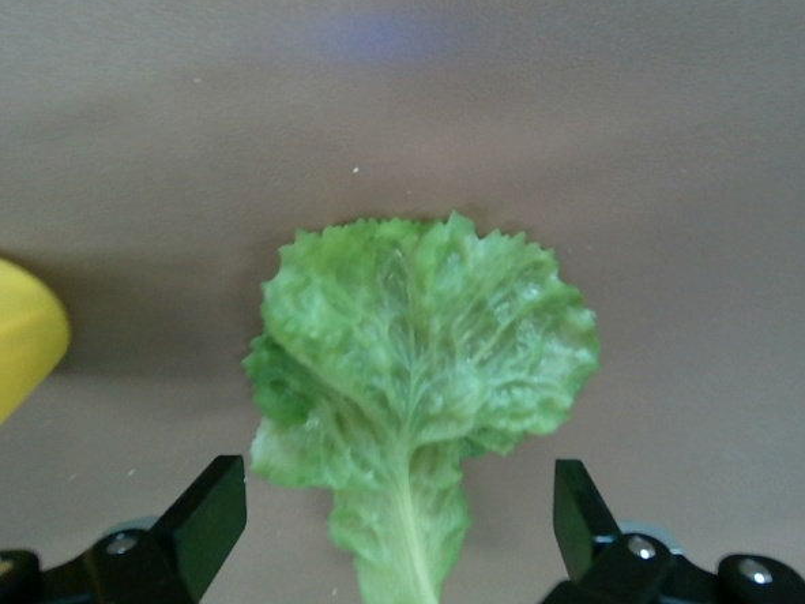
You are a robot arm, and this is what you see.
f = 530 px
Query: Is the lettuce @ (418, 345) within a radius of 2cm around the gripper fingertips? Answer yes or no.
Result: no
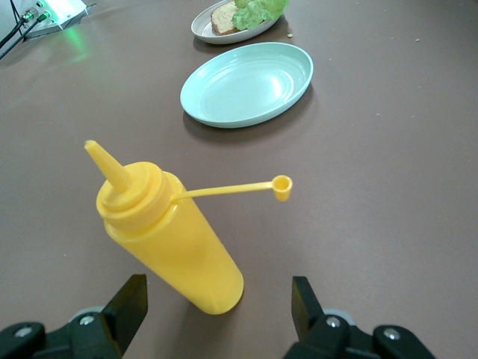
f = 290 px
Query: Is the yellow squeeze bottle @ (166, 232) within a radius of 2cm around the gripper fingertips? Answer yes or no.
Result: no
